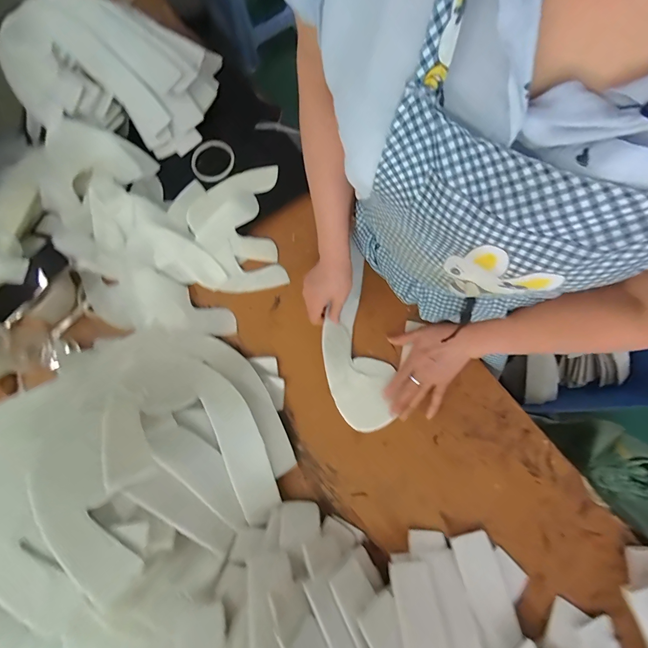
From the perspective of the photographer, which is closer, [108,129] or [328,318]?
[328,318]

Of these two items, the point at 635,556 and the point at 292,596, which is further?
the point at 635,556

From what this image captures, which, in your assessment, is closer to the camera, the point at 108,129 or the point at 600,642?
the point at 600,642

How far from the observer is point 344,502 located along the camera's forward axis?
53.8cm

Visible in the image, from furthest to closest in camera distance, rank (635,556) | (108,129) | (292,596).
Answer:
(108,129) > (635,556) > (292,596)

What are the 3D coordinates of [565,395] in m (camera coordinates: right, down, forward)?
(0.797, 0.236, 1.096)

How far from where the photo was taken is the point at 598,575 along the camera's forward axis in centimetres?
48.9

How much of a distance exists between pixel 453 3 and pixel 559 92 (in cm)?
6.7

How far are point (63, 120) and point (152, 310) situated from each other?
392mm

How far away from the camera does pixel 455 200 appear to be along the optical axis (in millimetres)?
220

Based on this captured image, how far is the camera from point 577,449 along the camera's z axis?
641mm

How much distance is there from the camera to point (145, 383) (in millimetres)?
489

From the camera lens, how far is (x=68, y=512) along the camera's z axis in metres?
0.389

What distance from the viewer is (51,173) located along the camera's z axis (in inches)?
24.69

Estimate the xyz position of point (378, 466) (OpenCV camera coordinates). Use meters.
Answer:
(0.089, 0.233, 0.545)

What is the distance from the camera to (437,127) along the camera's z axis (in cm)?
20.1

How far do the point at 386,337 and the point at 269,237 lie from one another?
0.286m

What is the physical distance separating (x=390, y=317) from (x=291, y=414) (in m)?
0.239

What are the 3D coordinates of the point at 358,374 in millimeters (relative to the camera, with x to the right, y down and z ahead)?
(59, 85, 559)

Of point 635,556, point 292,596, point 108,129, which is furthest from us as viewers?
point 108,129

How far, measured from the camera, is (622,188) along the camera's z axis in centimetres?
16.2

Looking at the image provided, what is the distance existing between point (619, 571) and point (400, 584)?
1.083ft

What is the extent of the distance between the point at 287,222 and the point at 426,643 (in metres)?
0.668
